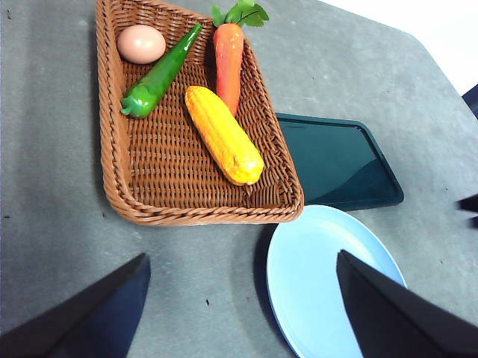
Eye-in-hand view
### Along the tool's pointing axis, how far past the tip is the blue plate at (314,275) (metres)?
Around 0.220 m forward.

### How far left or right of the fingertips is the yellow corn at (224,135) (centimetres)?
It's 2.3 cm to the left.

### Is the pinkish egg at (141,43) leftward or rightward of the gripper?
Should be left.

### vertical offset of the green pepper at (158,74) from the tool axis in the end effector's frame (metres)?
The up/down offset of the green pepper at (158,74) from the tool axis, in the gripper's own frame, is 0.048 m up.

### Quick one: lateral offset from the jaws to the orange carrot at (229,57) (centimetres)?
2.0 cm to the left or so.

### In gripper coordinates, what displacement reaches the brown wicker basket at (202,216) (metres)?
Move the gripper 0.037 m to the left, 0.059 m down and 0.153 m forward.

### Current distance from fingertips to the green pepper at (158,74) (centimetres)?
Roughly 32.0 cm.

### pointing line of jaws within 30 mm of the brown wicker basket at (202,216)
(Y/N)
N

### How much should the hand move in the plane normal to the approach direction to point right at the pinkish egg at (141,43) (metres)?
In gripper coordinates, pointing the fingers straight at the pinkish egg at (141,43) calls for a shift of 0.121 m to the left and 0.080 m up.

